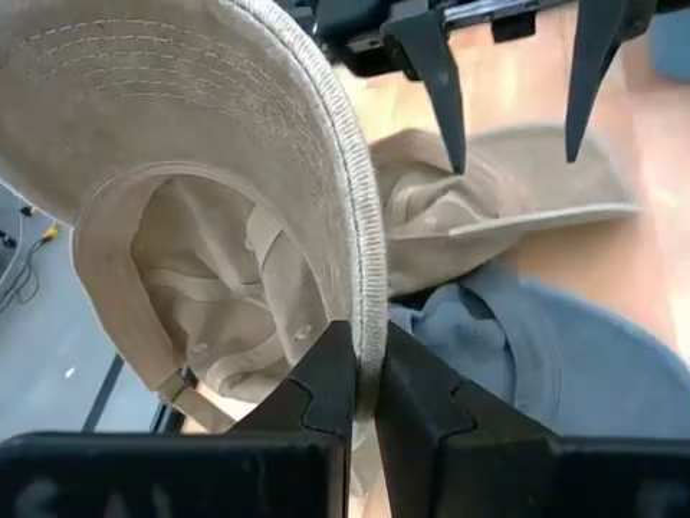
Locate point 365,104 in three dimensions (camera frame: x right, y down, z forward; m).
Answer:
(0.026, -0.200, 0.606)

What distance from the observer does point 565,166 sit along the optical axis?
420 millimetres

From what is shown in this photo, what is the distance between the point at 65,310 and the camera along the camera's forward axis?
2175mm

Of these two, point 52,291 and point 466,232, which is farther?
point 52,291

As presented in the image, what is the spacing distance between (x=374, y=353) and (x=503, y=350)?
0.277 metres

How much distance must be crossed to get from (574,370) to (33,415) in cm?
216.1

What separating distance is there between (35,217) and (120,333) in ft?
10.998

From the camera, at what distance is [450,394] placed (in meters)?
0.070

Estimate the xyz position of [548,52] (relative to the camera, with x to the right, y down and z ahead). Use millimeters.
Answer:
(221, -225, 522)

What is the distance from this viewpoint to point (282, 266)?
180mm

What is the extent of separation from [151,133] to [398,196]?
0.307m

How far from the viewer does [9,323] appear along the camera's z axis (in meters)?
2.310

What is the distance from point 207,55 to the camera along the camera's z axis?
0.126 m

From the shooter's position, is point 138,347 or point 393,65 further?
point 393,65

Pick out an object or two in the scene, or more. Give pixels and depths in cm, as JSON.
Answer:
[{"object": "crumpled hat", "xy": [499, 194], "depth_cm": 41.8}]

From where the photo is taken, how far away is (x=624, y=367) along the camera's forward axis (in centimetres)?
28.9

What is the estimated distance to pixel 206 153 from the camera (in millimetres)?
167

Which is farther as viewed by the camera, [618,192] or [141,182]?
[618,192]
